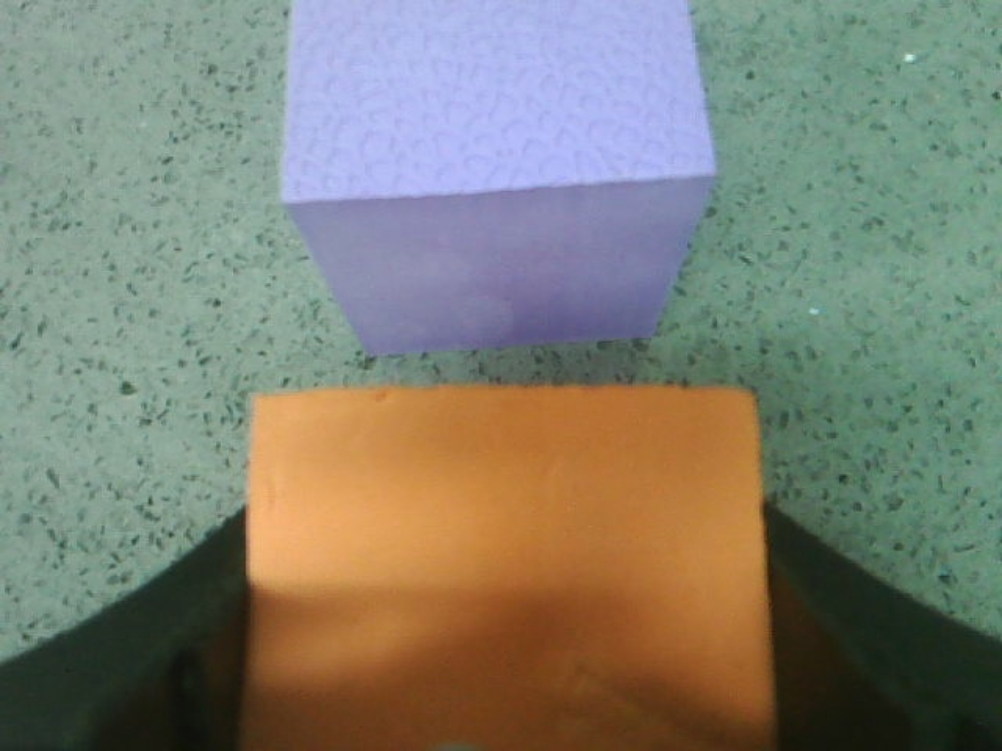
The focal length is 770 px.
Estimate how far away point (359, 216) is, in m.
0.110
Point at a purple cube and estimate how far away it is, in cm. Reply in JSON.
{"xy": [498, 168], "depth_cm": 10.6}
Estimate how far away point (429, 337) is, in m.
0.153
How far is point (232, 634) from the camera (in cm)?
7.9
